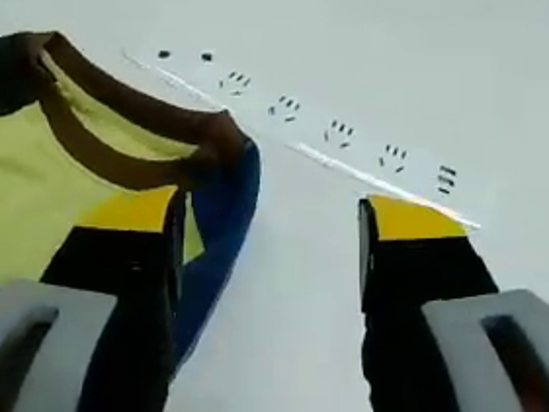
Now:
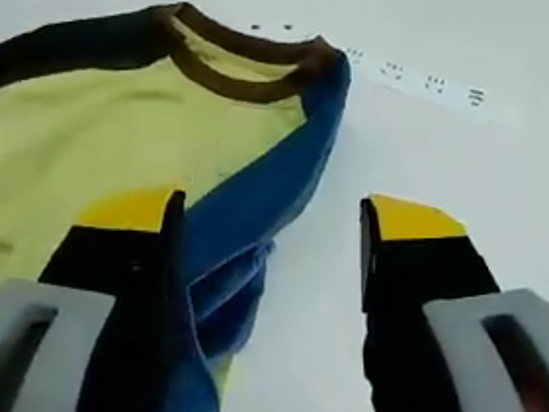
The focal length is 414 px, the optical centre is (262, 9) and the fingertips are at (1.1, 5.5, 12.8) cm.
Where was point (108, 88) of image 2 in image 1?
out of view
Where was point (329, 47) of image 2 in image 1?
[232, 128]
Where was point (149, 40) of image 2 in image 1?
[15, 77]
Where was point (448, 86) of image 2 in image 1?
[411, 161]
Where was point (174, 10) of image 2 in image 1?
[44, 41]
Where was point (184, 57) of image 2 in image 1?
[55, 106]
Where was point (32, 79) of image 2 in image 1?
out of view
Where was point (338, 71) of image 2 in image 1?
[244, 165]
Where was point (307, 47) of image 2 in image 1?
[206, 122]
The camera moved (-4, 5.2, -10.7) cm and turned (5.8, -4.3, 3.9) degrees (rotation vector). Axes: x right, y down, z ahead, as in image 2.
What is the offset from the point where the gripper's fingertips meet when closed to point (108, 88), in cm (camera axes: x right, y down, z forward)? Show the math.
In image 1: out of view, so can't triangulate
Depth ≈ 29.6 cm
Right of the camera ≈ -11.7 cm
Down from the camera ≈ 6.1 cm
From the fingertips = (right, down, depth) - fingertips = (-11.7, 6.1, 29.6) - (1.1, 5.5, 12.8) = (-12.8, 0.6, 16.8) cm
Would the fingertips close on that exact spot? no
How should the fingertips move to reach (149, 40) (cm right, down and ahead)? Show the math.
In image 1: (15, 77)
Lens distortion: too large to triangulate
Depth ≈ 33.8 cm
Right of the camera ≈ -9.5 cm
Down from the camera ≈ 2.6 cm
From the fingertips = (right, down, depth) - fingertips = (-9.5, 2.6, 33.8) - (1.1, 5.5, 12.8) = (-10.6, -2.9, 21.0) cm
Would the fingertips close on that exact spot? no
